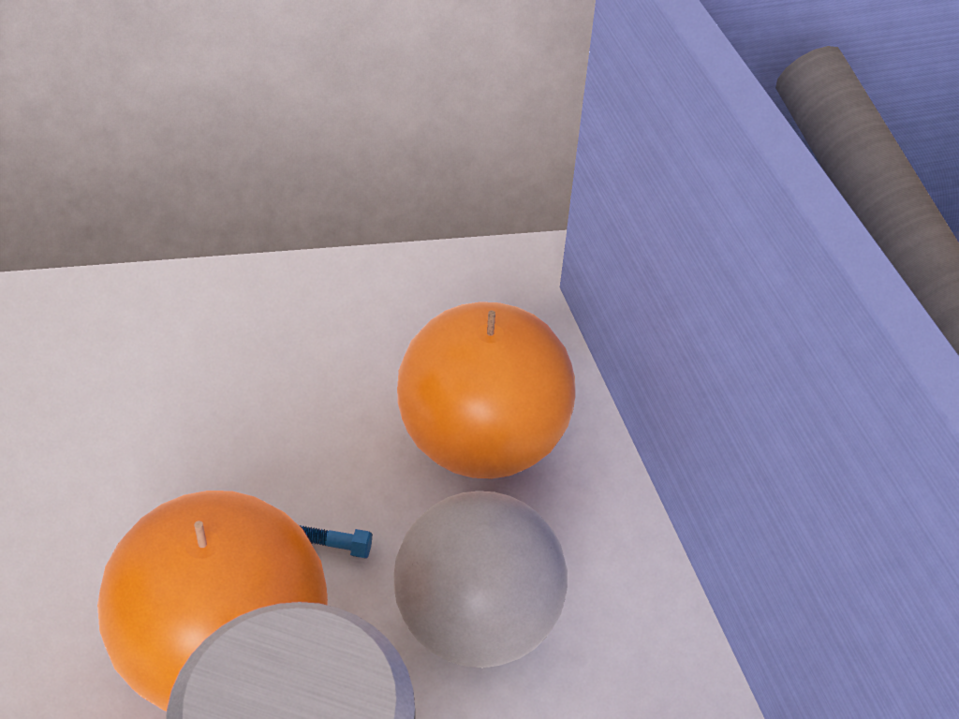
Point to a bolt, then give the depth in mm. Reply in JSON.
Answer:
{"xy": [342, 540], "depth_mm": 451}

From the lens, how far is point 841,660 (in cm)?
35.8

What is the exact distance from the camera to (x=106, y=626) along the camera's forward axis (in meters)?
0.38

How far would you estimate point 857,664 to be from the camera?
1.146ft

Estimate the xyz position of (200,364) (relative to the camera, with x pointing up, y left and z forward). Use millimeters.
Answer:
(-2, 112, 513)

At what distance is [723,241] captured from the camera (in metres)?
0.38

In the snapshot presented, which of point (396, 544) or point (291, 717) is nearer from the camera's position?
point (291, 717)

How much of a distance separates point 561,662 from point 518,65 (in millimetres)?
453

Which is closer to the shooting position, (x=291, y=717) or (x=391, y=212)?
(x=291, y=717)

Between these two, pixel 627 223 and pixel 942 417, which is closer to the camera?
pixel 942 417

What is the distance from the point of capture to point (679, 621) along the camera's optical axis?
0.44 meters

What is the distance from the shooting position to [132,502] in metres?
0.47

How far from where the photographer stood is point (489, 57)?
77.7 centimetres

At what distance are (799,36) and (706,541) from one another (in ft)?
0.62

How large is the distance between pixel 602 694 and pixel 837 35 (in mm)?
254

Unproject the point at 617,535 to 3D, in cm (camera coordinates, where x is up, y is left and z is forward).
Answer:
(-6.4, -5.0, 46.6)

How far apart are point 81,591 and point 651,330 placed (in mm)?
218

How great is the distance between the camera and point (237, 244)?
0.86m
